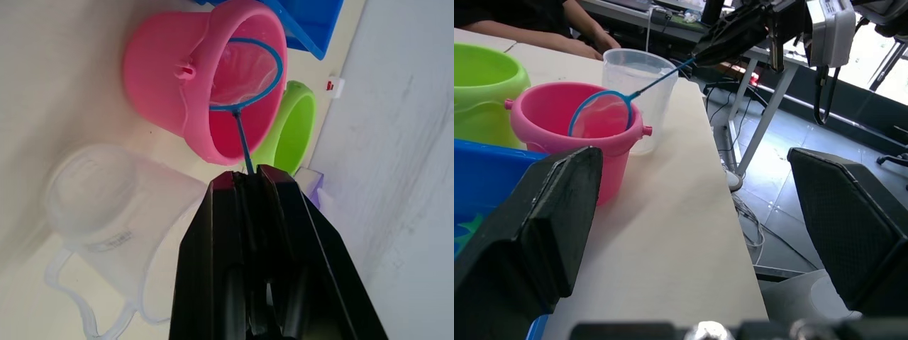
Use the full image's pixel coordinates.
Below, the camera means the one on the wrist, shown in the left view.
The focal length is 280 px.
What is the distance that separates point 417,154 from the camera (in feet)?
2.27

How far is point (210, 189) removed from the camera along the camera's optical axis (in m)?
0.07

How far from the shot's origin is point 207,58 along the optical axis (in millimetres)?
149

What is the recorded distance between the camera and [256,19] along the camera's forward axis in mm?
176

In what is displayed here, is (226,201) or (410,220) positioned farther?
(410,220)

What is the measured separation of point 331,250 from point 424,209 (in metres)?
0.81

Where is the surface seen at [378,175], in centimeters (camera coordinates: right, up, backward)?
(40.9, -2.2, -74.6)

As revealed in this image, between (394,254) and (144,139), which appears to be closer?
(144,139)

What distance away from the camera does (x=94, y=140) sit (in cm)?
22.4

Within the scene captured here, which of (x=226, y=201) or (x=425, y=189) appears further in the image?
(x=425, y=189)

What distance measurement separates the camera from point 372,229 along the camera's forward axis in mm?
774

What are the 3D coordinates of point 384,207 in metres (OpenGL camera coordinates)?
(0.429, -0.109, -0.749)

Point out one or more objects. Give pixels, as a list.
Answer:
- clear plastic cup (112, 213)

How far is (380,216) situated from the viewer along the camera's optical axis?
757 millimetres

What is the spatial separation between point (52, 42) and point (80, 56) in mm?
18

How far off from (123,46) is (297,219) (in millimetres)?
206

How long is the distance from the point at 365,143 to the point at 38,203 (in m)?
0.76

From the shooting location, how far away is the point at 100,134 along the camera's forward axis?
226mm
